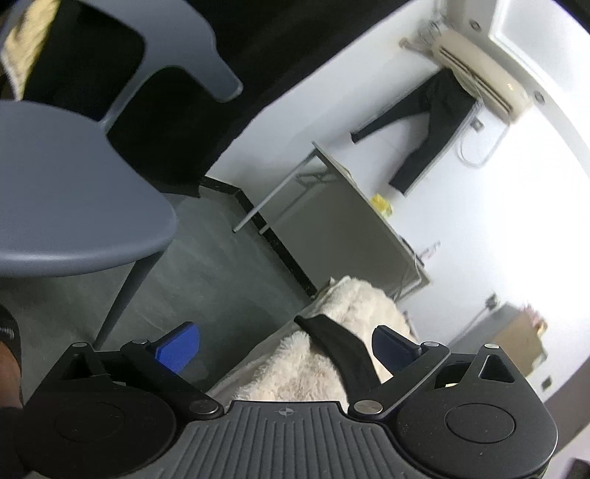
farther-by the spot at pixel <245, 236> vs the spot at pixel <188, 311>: 84.6 cm.
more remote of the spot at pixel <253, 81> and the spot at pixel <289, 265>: The spot at pixel <289, 265>.
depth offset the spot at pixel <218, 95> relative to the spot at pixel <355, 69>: -115.5 cm.
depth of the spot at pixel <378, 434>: 5.1 cm.
